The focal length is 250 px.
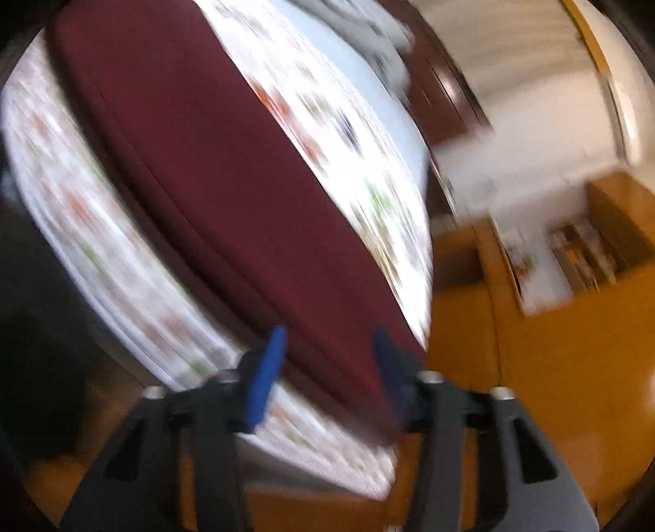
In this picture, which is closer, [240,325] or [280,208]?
[240,325]

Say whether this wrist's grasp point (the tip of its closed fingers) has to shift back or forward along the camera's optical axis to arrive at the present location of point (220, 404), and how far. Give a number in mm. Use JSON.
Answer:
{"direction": "back", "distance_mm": 66}

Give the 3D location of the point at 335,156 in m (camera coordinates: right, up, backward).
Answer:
(0.007, 0.147, -0.304)

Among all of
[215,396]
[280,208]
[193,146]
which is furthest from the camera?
[280,208]

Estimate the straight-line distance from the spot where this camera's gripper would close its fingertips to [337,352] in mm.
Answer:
58

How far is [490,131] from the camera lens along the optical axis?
1.455 metres

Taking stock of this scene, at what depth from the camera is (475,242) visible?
5.654ft

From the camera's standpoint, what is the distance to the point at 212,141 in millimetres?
142

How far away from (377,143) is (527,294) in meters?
2.011

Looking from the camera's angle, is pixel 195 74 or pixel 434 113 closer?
pixel 195 74

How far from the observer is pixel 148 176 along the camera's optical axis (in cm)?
10.4

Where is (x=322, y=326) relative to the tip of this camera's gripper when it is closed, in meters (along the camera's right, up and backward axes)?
(-0.006, -0.005, -0.048)

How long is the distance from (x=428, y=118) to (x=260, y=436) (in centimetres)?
196.2

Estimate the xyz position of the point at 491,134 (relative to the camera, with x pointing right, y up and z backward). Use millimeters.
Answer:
(1278, 1069, -1467)

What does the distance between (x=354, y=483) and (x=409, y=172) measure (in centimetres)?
76.6

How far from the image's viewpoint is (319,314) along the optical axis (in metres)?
0.180

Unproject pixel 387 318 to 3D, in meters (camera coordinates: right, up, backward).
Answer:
(0.062, -0.053, -0.262)

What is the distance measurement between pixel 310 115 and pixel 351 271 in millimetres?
224

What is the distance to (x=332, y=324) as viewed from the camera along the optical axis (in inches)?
7.33

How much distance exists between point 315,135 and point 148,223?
0.242 meters

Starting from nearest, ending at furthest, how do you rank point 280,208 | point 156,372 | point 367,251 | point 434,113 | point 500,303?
1. point 156,372
2. point 280,208
3. point 367,251
4. point 500,303
5. point 434,113

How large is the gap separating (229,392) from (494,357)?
4.367 feet

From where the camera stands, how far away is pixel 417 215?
1.751ft

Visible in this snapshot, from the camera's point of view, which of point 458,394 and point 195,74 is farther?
point 195,74

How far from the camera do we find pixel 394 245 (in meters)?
0.358

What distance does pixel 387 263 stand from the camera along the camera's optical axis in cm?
31.9

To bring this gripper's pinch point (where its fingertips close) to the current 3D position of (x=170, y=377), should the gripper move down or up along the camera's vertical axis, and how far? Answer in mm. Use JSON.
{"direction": "down", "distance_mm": 21}
